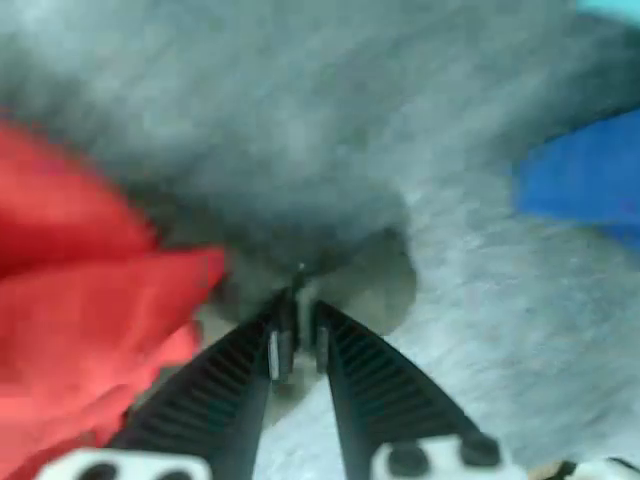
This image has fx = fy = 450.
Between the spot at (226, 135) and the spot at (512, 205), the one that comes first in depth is the spot at (226, 135).
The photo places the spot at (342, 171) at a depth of 139 mm.
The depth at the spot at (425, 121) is 134 mm.
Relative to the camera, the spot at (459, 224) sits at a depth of 152 mm.
